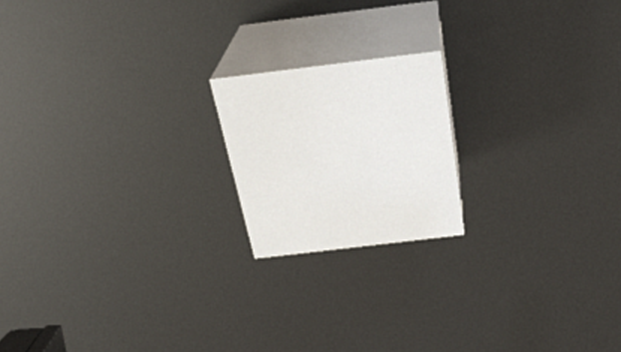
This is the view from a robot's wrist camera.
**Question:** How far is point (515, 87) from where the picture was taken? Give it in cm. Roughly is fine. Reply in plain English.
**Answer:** The distance from the camera to point (515, 87) is 22 cm.

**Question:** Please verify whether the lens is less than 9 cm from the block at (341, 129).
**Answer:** no

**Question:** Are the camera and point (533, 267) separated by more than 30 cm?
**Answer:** no

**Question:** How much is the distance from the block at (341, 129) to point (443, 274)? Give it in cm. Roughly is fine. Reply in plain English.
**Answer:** Straight-line distance, the block at (341, 129) to point (443, 274): 7 cm.

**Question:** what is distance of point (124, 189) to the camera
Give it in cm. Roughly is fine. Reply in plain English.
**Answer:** Measured from the camera, point (124, 189) is 24 cm away.

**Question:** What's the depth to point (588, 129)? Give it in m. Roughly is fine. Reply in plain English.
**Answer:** Point (588, 129) appears at a camera distance of 0.22 m.

